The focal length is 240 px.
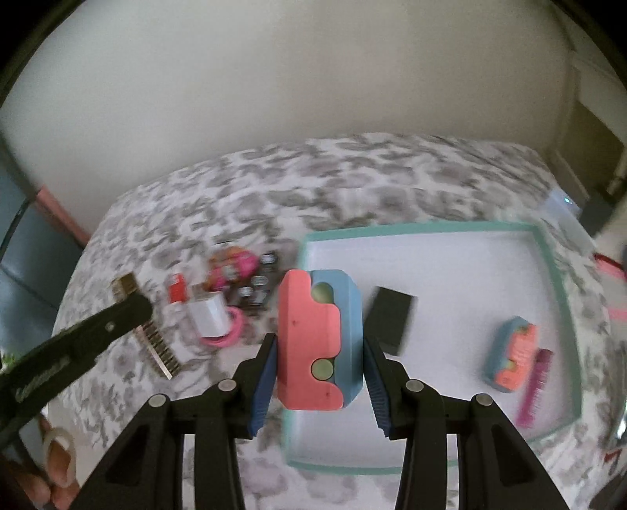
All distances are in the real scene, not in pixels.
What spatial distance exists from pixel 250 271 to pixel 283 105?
374 mm

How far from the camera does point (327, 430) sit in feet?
0.600

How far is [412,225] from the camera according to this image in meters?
0.237

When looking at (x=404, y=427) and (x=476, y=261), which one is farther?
(x=476, y=261)

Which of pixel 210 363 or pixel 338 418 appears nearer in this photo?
pixel 338 418

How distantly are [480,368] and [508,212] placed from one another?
0.213 metres

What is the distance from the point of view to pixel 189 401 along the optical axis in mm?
69

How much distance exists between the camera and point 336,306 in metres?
0.110

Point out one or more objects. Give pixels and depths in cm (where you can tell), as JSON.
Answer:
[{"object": "pink ring", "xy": [231, 334]}, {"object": "block", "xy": [318, 337], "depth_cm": 10.6}, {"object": "tray", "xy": [557, 275]}, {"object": "pink comb", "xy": [535, 387]}, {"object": "black box", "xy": [392, 320], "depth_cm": 19.2}]

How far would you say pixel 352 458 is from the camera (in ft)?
0.540

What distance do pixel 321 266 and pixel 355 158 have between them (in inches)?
8.29

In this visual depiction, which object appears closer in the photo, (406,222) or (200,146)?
(406,222)

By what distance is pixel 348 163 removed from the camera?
1.158 ft

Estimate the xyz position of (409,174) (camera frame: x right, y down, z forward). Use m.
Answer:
(0.134, -0.149, 0.313)

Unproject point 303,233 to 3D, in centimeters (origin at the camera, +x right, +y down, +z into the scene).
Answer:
(-1.7, -5.4, 29.8)

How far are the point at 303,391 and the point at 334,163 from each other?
35.4 cm

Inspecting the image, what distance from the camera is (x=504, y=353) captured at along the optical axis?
0.156 m

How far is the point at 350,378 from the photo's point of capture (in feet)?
0.328
